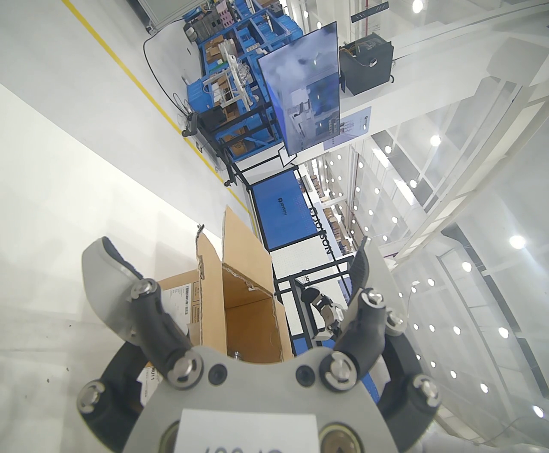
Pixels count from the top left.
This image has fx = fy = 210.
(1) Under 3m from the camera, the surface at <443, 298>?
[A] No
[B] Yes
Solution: [A] No
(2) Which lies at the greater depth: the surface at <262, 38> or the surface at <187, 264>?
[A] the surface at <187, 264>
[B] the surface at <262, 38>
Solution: [B] the surface at <262, 38>
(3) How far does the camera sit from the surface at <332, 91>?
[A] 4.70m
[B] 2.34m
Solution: [B] 2.34m
